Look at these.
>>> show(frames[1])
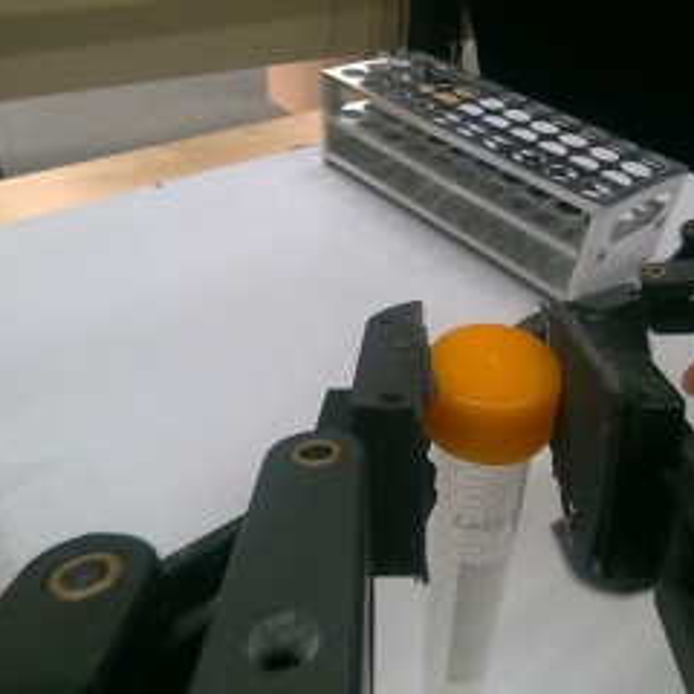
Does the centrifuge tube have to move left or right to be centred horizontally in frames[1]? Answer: Left
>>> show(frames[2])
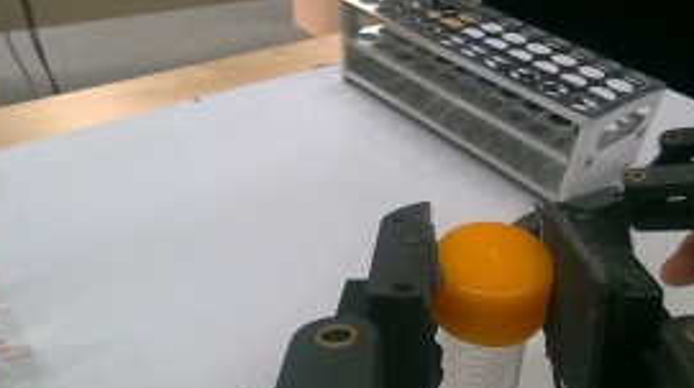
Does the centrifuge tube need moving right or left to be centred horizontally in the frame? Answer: Left
